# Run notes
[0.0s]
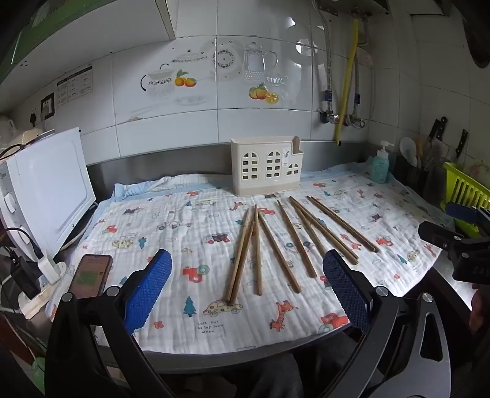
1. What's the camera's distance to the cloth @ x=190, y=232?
36.0 cm
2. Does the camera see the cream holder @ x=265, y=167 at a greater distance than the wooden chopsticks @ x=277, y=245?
Yep
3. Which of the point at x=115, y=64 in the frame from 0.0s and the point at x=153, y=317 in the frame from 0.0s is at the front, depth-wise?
The point at x=153, y=317 in the frame from 0.0s
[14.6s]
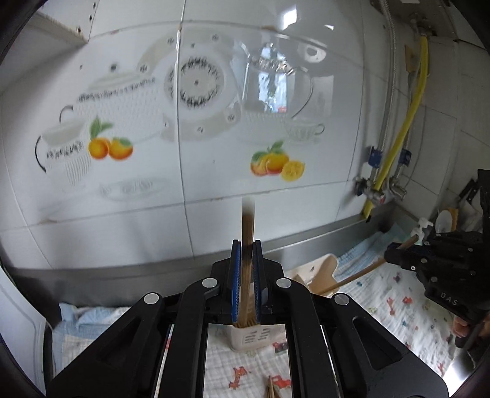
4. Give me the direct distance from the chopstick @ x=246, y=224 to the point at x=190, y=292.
7.7 cm
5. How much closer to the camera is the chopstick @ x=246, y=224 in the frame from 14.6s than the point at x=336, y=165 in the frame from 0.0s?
55.4 cm
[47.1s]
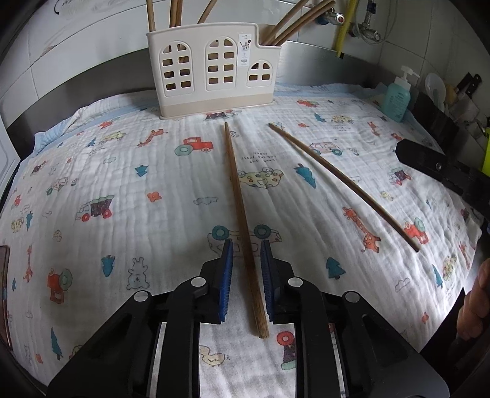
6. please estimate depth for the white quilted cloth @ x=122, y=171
18.0 cm
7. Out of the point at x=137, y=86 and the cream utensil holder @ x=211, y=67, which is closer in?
The cream utensil holder @ x=211, y=67
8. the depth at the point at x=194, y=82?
22.2 cm
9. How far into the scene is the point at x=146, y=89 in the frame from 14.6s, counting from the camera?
17.2 cm
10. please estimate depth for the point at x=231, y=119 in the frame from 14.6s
23.0 cm
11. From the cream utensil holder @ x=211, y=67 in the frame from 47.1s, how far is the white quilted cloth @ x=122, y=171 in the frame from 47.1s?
17.9 cm
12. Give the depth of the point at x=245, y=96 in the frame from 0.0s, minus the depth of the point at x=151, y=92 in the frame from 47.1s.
22.4 cm
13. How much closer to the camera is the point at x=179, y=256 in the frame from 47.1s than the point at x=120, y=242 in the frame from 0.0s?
18.5 cm
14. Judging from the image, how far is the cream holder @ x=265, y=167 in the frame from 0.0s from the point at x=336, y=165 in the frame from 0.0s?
38.5 cm
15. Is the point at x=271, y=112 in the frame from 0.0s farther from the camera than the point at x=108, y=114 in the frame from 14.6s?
Yep
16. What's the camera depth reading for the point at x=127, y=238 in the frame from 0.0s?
33.2 cm
